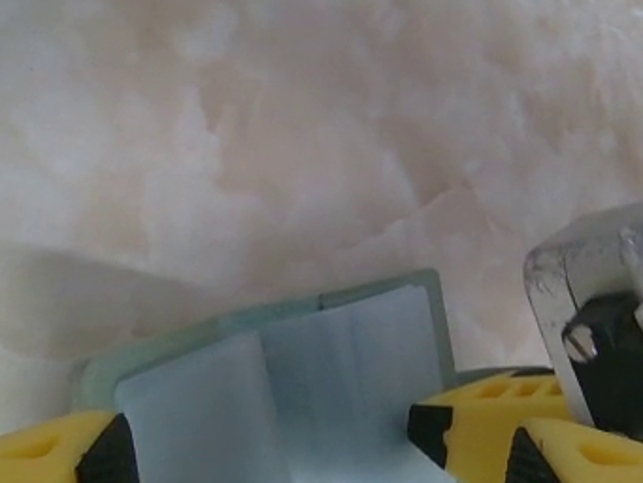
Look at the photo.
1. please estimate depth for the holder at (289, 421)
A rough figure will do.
About 0.22 m.
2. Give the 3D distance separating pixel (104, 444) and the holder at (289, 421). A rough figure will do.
About 0.14 m.
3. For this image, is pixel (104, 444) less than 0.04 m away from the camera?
No.
